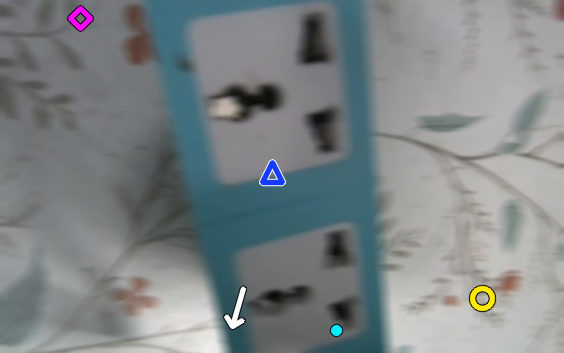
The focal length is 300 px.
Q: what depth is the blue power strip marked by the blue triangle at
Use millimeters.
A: 74
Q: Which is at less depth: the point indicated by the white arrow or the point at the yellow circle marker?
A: point indicated by the white arrow
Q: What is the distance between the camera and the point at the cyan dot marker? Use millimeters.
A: 85
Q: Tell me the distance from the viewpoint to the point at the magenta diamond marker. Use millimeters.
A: 85
